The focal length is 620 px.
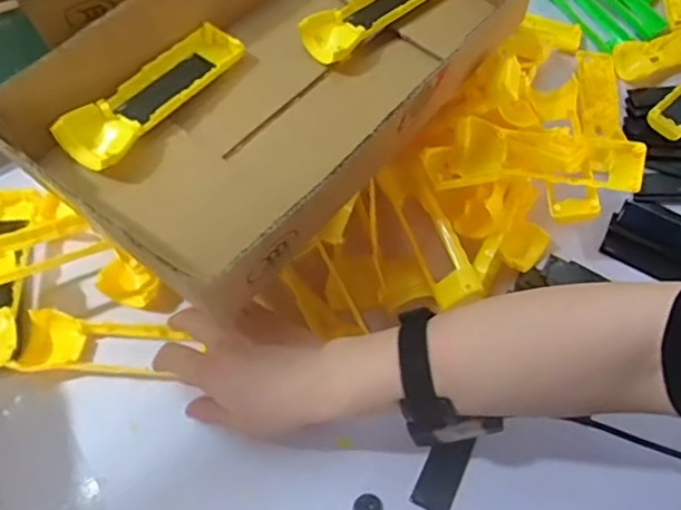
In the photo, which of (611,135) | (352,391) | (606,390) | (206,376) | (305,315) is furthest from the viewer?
(611,135)

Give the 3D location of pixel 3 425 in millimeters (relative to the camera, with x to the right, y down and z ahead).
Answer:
(-257, 131, 540)

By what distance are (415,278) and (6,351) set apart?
33.5cm

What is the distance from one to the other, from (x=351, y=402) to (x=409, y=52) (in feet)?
1.07

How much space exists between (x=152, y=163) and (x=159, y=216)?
49 millimetres

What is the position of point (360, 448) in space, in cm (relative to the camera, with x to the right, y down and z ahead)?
(1.9, 15.4, 51.2)

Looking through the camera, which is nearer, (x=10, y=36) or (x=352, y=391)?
(x=352, y=391)

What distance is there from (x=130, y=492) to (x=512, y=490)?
11.32 inches

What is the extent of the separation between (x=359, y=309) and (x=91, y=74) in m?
0.28

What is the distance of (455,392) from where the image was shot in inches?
15.65

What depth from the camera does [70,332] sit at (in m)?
0.57

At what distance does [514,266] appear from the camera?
1.823ft

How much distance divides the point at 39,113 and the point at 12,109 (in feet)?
0.06

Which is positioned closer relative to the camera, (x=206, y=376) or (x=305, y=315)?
(x=206, y=376)

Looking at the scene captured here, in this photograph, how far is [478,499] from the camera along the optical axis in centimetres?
48.2

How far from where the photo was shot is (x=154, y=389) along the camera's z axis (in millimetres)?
541

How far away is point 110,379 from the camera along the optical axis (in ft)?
1.79

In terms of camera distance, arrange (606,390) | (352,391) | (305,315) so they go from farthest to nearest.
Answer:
1. (305,315)
2. (352,391)
3. (606,390)

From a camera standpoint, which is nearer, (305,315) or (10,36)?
(305,315)

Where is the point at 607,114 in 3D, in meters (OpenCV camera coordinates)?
(0.295, -0.155, 0.644)

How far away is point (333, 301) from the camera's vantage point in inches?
21.81

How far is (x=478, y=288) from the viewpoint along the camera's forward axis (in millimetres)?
509

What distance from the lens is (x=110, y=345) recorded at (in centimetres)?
55.8
